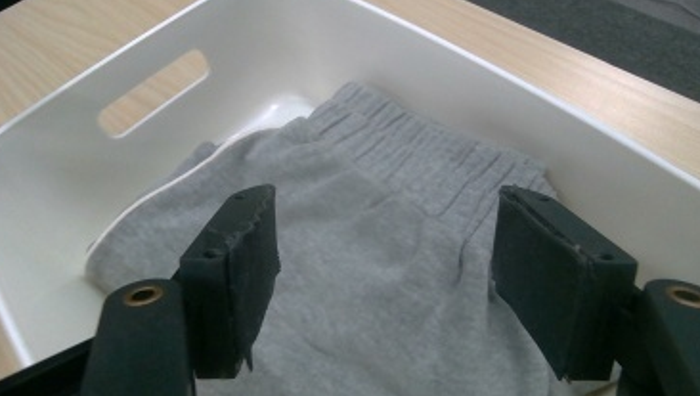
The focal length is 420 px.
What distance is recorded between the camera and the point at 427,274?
174 millimetres

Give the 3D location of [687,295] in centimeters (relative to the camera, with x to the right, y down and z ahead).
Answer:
(5.2, 1.5, 6.4)

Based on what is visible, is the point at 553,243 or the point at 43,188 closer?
the point at 553,243

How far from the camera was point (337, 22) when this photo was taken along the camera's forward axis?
0.23 meters

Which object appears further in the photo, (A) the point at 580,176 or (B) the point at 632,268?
(A) the point at 580,176

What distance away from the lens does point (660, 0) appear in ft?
4.16

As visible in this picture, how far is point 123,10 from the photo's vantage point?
388mm

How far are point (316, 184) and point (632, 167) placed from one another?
5.47 inches

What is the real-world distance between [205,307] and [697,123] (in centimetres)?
33.3

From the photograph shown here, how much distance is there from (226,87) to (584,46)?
1263 millimetres

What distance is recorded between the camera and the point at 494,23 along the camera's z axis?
0.34 metres

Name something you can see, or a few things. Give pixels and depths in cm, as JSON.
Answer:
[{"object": "waistband", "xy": [421, 148], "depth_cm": 20.6}, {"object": "bin", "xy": [58, 119], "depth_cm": 20.4}, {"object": "shorts", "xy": [364, 280], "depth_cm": 18.4}]

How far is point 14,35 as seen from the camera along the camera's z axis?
381mm

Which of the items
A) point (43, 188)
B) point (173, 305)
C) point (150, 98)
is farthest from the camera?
point (150, 98)

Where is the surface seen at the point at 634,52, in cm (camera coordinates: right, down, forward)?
(81.4, -41.7, 117.4)

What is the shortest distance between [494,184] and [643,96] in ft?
0.62

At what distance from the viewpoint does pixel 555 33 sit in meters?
1.24

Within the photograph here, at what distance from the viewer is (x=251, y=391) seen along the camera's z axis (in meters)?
0.20
